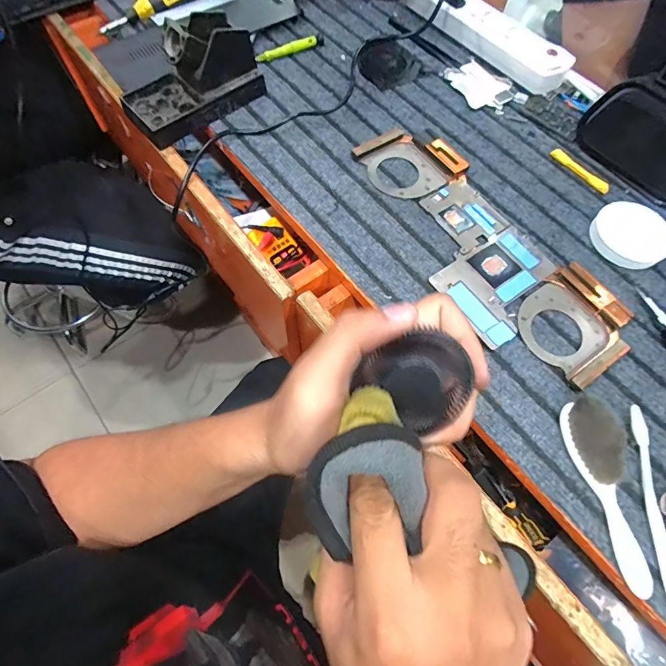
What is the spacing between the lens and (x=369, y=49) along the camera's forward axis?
55.1 centimetres

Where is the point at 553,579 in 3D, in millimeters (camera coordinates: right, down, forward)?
(170, 190, 308)

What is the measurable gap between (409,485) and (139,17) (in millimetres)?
717

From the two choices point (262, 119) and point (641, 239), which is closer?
point (641, 239)

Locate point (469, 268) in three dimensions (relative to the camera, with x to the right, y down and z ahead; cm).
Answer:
(14.1, -6.6, 41.2)

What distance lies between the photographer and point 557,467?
341 mm

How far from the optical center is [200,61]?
0.453m

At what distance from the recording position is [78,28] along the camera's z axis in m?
0.614

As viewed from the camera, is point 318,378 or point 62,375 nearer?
point 318,378

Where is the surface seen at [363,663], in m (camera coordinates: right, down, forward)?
(0.012, 0.126, 0.152)

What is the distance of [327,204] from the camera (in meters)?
0.449

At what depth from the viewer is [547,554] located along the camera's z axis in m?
0.414

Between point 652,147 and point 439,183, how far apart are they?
23.9 cm

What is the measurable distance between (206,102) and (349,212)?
227 millimetres

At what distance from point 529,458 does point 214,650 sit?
28.5cm

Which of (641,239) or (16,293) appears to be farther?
(16,293)

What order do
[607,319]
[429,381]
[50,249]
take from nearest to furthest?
[429,381]
[607,319]
[50,249]

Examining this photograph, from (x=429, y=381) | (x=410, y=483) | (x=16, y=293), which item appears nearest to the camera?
(x=410, y=483)

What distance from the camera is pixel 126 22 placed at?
570 mm

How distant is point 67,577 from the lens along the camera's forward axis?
23.7cm

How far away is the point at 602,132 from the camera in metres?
0.472

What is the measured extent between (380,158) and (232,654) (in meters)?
0.499

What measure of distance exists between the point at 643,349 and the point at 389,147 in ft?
1.136
